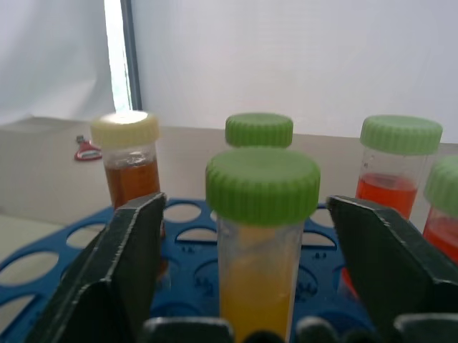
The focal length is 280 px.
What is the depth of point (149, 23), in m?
0.830
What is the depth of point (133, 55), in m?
0.869
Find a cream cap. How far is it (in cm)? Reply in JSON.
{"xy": [127, 128], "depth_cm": 14.0}
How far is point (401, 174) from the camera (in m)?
0.140
